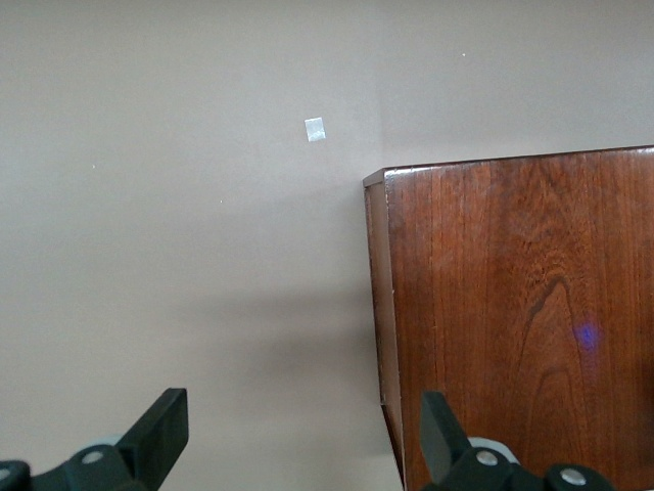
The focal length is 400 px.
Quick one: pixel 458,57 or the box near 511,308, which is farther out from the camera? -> pixel 458,57
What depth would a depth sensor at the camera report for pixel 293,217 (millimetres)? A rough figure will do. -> ~567 mm
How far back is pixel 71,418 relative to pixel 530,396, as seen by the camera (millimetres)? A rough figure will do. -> ~216 mm
